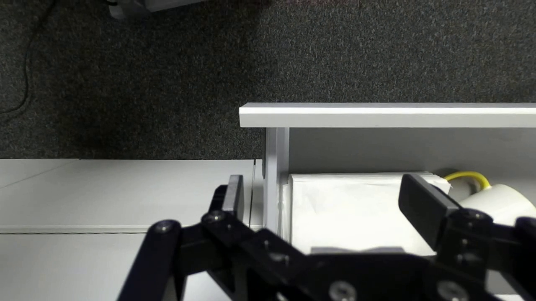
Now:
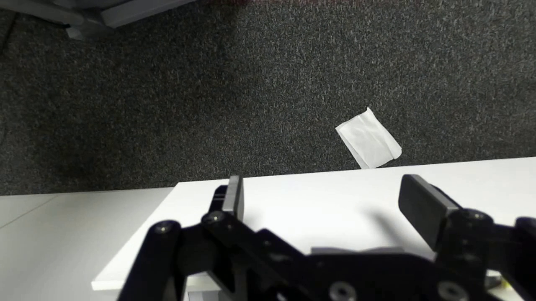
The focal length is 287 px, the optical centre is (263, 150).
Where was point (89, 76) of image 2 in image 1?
[120, 54]
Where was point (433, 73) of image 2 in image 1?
[424, 80]
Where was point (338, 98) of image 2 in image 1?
[342, 94]
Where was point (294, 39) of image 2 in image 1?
[308, 39]
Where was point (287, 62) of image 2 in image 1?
[301, 58]
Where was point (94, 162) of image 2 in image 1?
[113, 135]
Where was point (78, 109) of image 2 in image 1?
[105, 83]
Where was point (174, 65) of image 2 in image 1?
[200, 51]
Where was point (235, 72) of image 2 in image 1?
[254, 63]
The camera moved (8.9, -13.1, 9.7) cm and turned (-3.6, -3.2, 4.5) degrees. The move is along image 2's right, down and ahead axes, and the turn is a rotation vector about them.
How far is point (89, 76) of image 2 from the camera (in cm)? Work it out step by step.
Match in image 1: (120, 54)
Lens distortion: small
Without the rotation = (120, 54) rotated by (3.6, 3.2, -4.5) degrees = (129, 47)
Parallax in x = 129 - 89 = 40 px
Pixels from centre = 129 - 263 = -134 px
Depth = (focal length * move right - pixels from centre * move ahead) / parallax = (287 * 8.9 - (-134) * 9.7) / 40 = (2554.3 - (-1299.8)) / 40 = 3854.1 / 40 = 96.4 cm
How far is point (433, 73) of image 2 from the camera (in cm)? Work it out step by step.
Match in image 1: (424, 80)
Lens distortion: small
Without the rotation = (424, 80) rotated by (3.6, 3.2, -4.5) degrees = (442, 44)
Parallax in y = 44 - 73 = -29 px
Pixels from centre = 44 - 150 = -106 px
Depth = (focal length * move down - pixels from centre * move ahead) / parallax = (287 * (-13.1) - (-106) * 9.7) / (-29) = (-3759.7 - (-1028.2)) / (-29) = -2731.5 / (-29) = 94.2 cm
